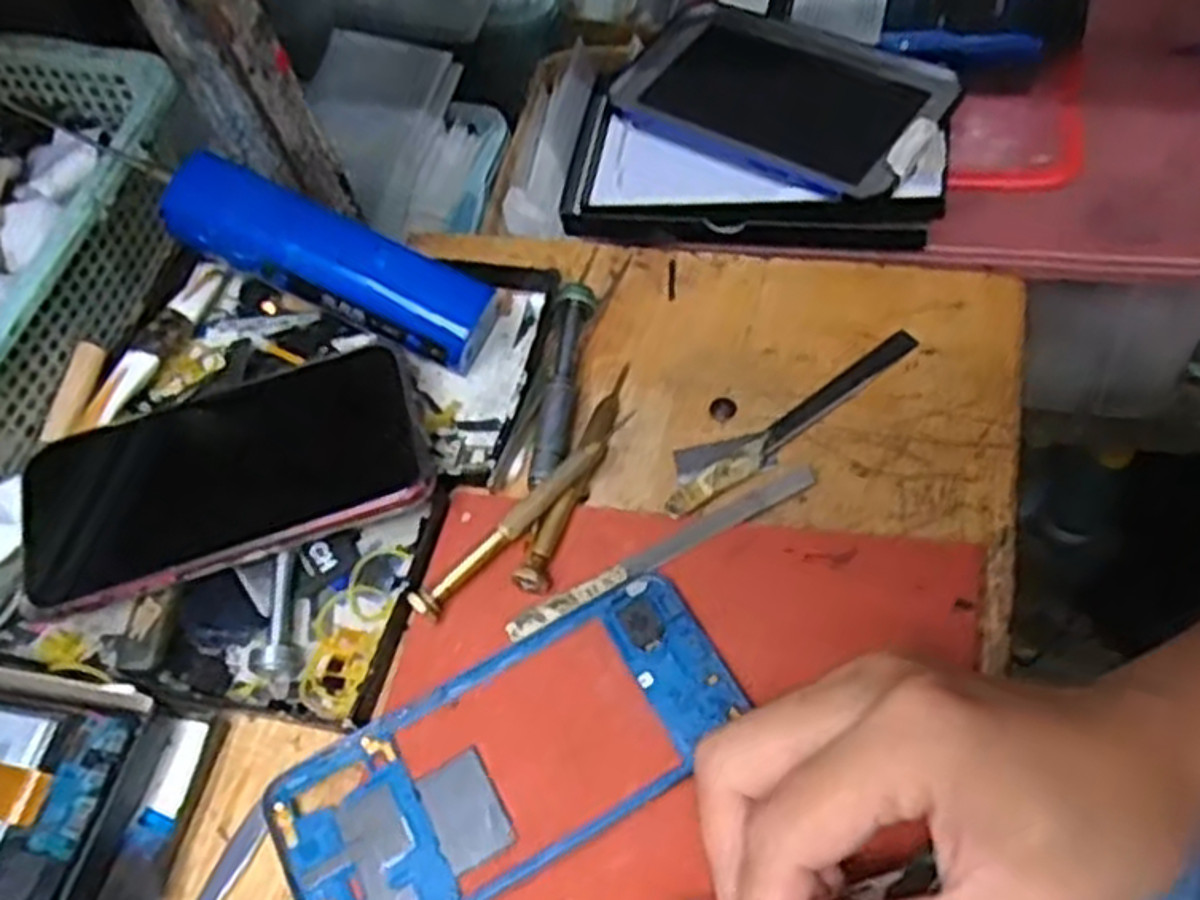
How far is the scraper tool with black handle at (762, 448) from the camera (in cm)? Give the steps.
Edge pixels: (668, 498), (914, 349)
True size across the line of sight ≈ 11.6 cm
Size in pixels = √((914 − 668)² + (498 − 349)²) = 288 px
Focal length ≈ 1050 px
Depth = focal length × true size ÷ size in pixels = 1050 × 11.6 ÷ 288 = 42.3 cm
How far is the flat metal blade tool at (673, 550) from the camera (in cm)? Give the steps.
Edge pixels: (506, 630), (813, 471)
True size across the line of sight ≈ 12.8 cm
Size in pixels = √((813 − 506)² + (630 − 471)²) = 346 px
Depth = focal length × true size ÷ size in pixels = 1050 × 12.8 ÷ 346 = 38.8 cm
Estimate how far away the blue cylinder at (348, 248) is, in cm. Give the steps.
Edge pixels: (167, 182), (488, 335)
True size across the line of sight ≈ 14.6 cm
Size in pixels = √((488 − 167)² + (335 − 182)²) = 356 px
Depth = focal length × true size ÷ size in pixels = 1050 × 14.6 ÷ 356 = 43.1 cm
